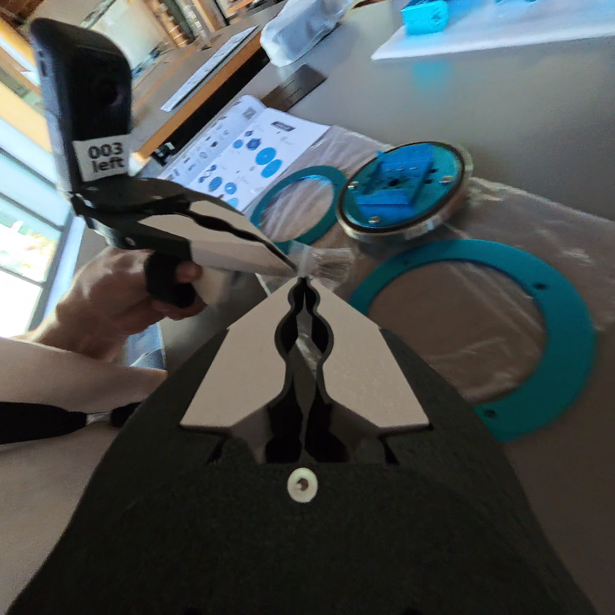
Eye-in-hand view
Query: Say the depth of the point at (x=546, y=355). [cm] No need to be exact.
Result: 12 cm from the camera.
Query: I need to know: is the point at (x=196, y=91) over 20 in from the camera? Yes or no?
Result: Yes.
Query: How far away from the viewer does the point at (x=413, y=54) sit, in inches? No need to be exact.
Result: The depth is 12 in.
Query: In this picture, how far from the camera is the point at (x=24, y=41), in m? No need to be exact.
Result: Estimated at 3.98 m.
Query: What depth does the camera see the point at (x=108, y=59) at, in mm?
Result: About 149 mm from the camera.
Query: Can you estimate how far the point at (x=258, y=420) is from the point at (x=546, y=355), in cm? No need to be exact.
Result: Close to 13 cm.
